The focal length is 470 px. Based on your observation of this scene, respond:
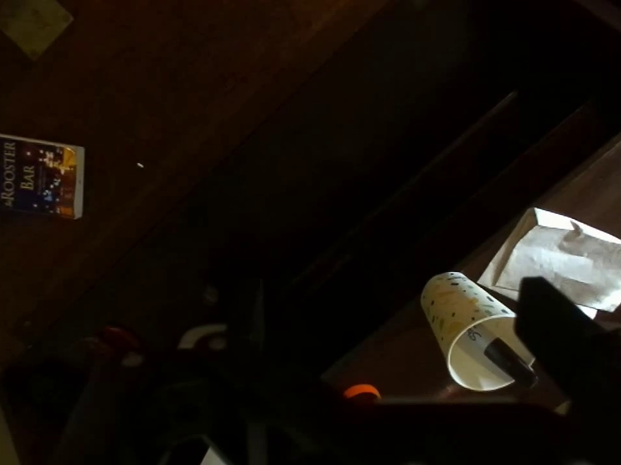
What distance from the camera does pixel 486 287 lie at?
546 mm

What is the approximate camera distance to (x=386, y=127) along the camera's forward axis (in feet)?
2.345

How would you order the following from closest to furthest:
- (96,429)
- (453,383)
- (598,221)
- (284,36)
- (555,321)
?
(96,429) < (555,321) < (598,221) < (453,383) < (284,36)

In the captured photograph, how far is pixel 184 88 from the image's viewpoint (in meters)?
0.662

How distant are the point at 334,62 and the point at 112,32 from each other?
300mm

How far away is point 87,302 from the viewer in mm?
757

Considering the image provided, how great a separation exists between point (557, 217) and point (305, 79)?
0.377 meters

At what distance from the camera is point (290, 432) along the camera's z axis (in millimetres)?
83

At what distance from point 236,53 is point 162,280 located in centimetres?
36.8

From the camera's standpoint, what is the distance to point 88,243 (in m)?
0.723

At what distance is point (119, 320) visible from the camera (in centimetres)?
77.6

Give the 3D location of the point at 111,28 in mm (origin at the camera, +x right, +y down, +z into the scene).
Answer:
(-262, -270, 625)

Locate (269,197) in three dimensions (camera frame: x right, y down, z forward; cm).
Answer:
(-6.4, -5.4, 73.2)

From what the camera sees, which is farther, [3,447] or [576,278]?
[3,447]

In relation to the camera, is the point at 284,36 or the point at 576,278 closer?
the point at 576,278

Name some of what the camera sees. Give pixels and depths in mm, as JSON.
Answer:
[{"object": "dark-capped marker", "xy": [509, 361], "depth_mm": 438}, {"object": "cup", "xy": [457, 305], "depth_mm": 463}, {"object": "crumpled white paper", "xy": [576, 261], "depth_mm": 549}]

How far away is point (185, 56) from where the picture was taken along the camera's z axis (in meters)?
0.648

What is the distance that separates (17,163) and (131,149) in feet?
0.520
